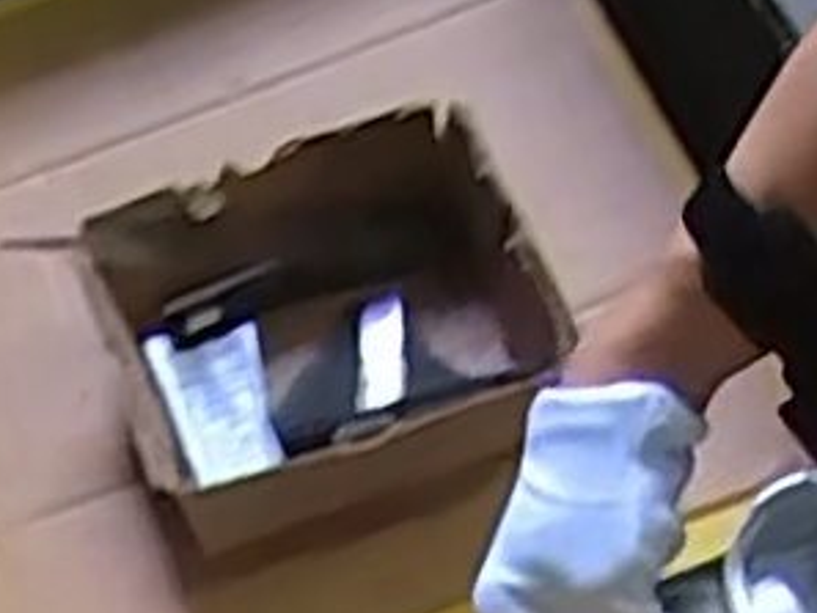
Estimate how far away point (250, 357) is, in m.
0.858
